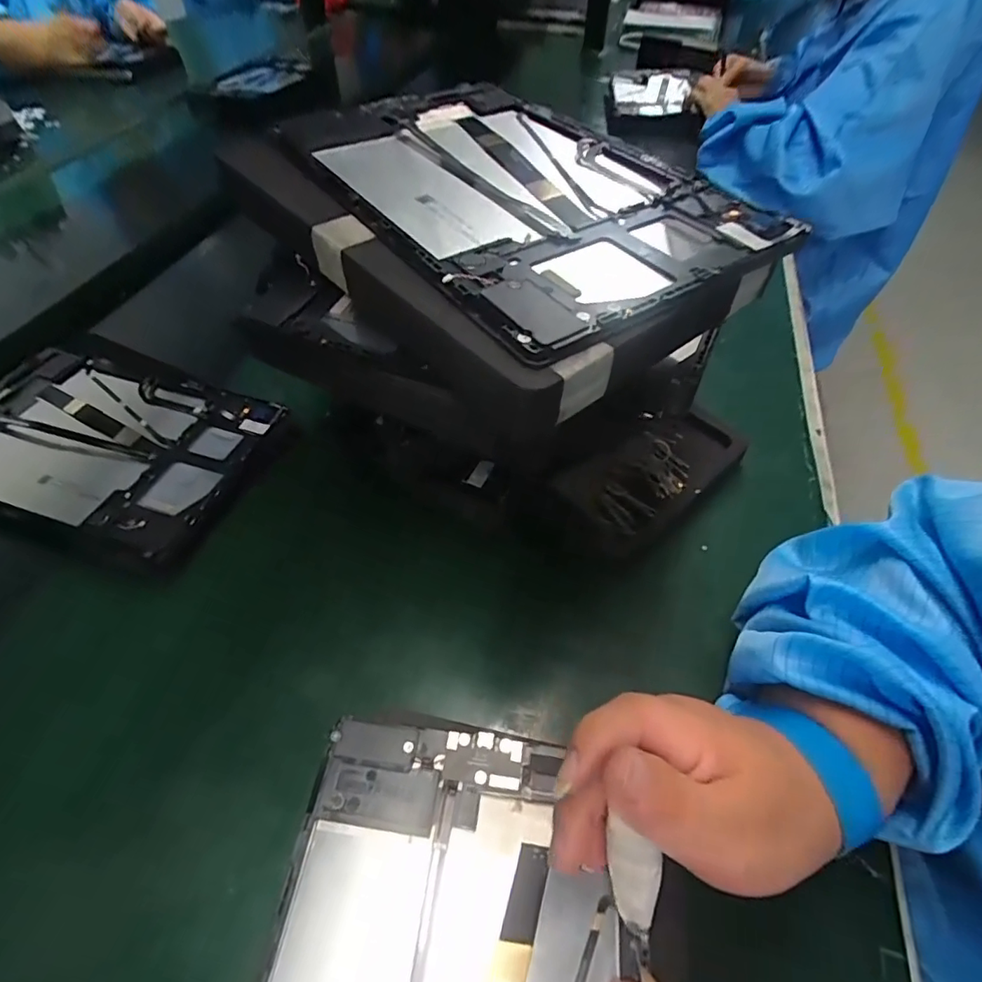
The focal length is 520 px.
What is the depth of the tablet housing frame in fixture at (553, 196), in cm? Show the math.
Endpoints: (282, 129), (804, 236)
Physical size ≈ 25.3 cm
Size in pixels = √((804 - 282)² + (236 - 129)²) = 533 px
Depth = focal length · physical size / size in pixels = 520 · 25.3 / 533 = 24.7 cm
